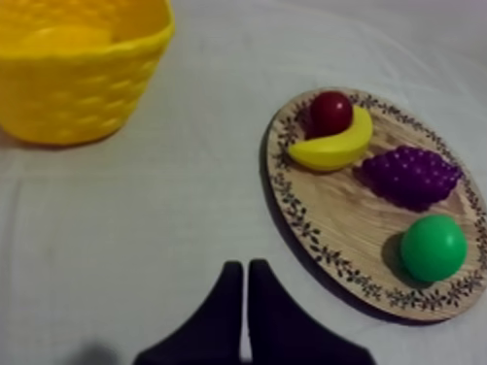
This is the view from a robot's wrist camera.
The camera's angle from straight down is 40 degrees.
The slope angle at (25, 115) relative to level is 83 degrees.
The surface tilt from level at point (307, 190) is 8 degrees.
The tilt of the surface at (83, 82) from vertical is 6 degrees.
